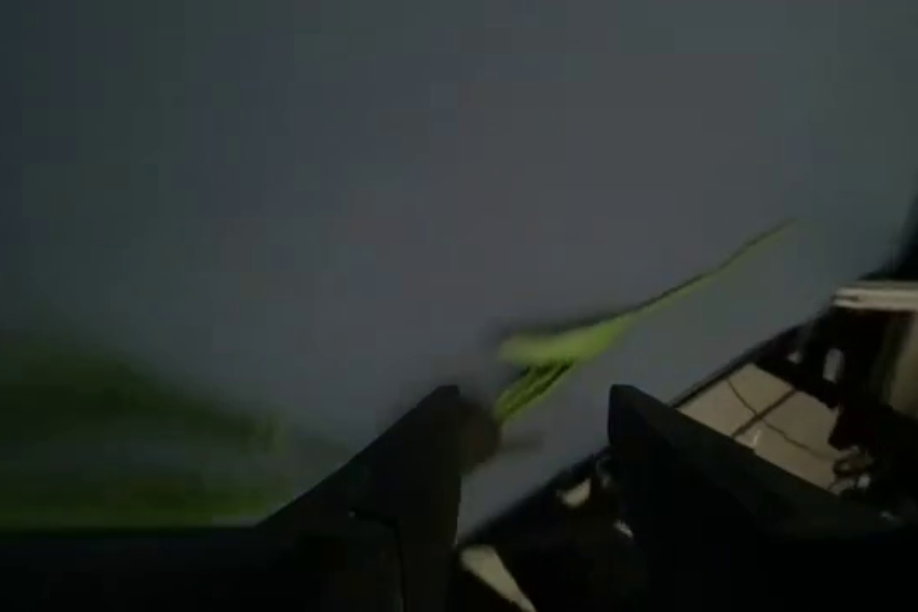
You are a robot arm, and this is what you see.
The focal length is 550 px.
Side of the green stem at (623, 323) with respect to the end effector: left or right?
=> Right
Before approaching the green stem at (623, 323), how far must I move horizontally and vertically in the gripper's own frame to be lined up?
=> Right 2.7 in; down 2.5 in
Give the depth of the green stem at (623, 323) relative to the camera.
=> About 12.9 in
